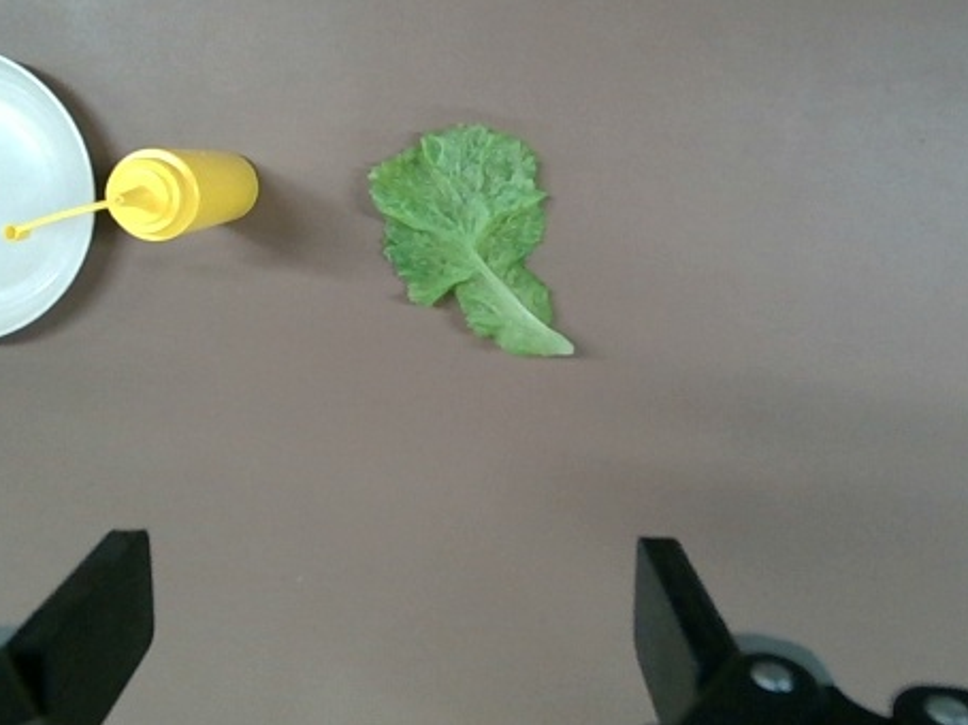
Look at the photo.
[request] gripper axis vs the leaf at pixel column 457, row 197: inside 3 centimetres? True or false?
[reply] false
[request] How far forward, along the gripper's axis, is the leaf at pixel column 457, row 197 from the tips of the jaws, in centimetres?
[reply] 39.0 centimetres
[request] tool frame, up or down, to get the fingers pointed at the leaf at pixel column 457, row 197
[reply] up
